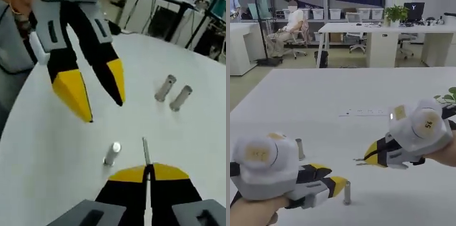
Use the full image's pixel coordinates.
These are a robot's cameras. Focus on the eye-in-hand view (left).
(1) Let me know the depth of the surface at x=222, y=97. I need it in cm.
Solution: 39.7
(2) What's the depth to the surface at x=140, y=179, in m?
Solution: 0.087
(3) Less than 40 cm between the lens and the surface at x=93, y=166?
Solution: yes
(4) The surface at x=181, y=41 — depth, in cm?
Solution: 176.3
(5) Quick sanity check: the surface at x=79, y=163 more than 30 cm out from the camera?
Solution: no
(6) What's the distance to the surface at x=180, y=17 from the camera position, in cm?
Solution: 65.6
